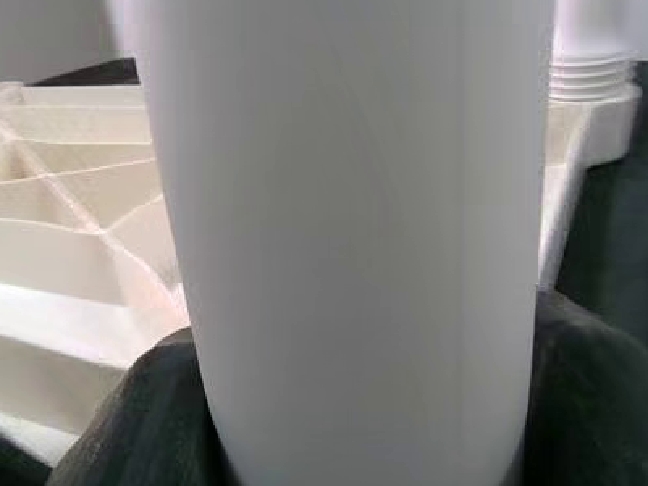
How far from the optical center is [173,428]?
63mm

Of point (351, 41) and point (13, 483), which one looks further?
point (13, 483)

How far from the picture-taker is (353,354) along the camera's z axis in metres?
0.056

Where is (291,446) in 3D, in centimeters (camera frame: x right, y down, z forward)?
(-0.3, 1.9, 6.0)

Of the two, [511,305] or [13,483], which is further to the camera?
[13,483]

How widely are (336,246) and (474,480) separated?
2.7 cm

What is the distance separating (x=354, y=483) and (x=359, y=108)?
3.4cm

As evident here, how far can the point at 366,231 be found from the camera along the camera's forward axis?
2.21 inches

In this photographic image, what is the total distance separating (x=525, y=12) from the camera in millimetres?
55

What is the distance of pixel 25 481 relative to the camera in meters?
0.152

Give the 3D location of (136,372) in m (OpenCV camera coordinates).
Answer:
(-0.021, 0.015, 0.072)

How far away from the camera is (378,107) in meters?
0.055

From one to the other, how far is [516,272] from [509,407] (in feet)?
0.048

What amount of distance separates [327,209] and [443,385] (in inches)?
0.75

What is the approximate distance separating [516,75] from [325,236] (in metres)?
0.021

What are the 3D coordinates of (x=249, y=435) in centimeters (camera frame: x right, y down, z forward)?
(-0.7, 1.9, 6.2)

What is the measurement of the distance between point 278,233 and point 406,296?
0.040 ft

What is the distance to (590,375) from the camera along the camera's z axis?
0.212ft

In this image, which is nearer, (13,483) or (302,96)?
(302,96)

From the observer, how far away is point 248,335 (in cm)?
5.8

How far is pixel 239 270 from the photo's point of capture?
5.8 cm
